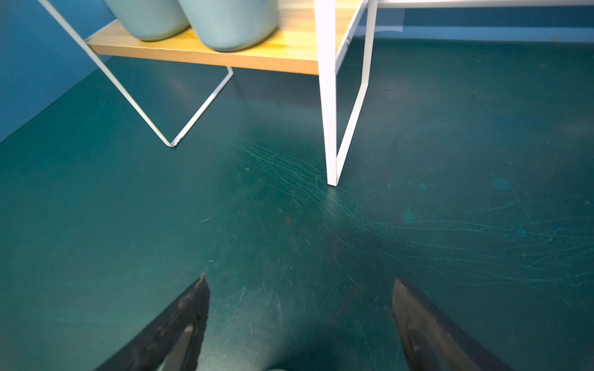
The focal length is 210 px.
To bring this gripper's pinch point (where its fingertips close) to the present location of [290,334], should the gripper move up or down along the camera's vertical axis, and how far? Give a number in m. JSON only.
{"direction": "down", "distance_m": 0.090}

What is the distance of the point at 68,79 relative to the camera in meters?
0.549

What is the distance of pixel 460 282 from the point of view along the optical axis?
0.206 m

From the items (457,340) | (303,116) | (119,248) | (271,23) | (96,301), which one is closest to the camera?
(457,340)

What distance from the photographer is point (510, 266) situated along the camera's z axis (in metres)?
0.207

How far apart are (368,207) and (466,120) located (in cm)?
20.9

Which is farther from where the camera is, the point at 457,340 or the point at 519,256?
the point at 519,256

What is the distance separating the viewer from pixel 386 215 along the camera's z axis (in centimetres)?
25.2

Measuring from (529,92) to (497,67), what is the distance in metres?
0.070

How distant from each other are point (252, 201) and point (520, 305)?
0.965ft

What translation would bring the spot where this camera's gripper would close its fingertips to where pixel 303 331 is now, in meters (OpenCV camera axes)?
(0.007, 0.087, 0.106)

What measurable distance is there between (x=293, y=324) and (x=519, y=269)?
0.752 feet

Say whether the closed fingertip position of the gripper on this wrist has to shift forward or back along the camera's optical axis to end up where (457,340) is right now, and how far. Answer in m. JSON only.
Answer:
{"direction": "back", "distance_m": 0.030}

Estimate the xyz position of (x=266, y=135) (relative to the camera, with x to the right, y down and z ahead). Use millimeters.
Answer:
(-50, -69, 355)

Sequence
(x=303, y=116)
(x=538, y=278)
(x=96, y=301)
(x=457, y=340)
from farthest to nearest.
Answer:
(x=303, y=116) > (x=96, y=301) > (x=538, y=278) > (x=457, y=340)

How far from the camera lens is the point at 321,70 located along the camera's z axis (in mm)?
148

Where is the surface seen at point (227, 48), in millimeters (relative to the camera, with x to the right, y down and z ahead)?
(-57, -102, 174)

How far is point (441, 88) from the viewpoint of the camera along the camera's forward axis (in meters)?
0.356

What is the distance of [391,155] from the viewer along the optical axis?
0.978 feet

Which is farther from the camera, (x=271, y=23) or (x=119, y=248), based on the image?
(x=119, y=248)

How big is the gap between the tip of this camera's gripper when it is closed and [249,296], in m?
0.155

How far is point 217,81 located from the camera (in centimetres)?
47.0

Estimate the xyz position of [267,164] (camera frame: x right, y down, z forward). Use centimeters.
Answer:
(-4.3, -2.1, 32.0)

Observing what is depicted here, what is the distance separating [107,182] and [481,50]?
2.326 feet

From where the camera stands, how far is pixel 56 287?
258mm

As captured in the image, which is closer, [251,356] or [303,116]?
[251,356]

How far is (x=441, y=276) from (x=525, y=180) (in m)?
0.164
